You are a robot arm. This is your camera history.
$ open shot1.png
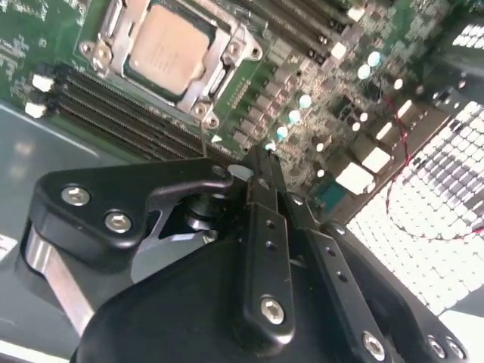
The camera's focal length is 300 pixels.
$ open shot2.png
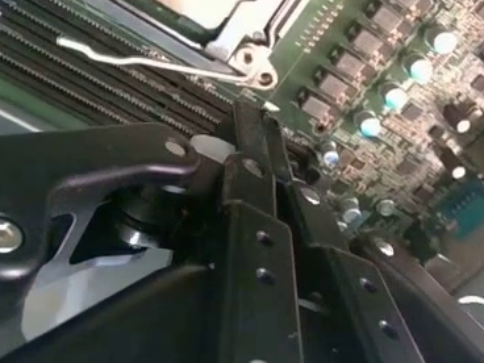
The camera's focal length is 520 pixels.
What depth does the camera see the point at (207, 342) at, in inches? 2.8 inches
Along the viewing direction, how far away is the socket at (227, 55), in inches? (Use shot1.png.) 7.6 inches
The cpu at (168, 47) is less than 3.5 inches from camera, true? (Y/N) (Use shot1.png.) N
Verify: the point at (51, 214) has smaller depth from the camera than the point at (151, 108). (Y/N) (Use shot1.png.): Y
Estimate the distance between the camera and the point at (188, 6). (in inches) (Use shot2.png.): 7.1 inches
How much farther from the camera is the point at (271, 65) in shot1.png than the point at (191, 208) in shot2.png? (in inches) 3.4 inches
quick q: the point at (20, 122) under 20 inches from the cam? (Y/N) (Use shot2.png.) Y
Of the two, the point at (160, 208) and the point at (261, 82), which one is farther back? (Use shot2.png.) The point at (261, 82)
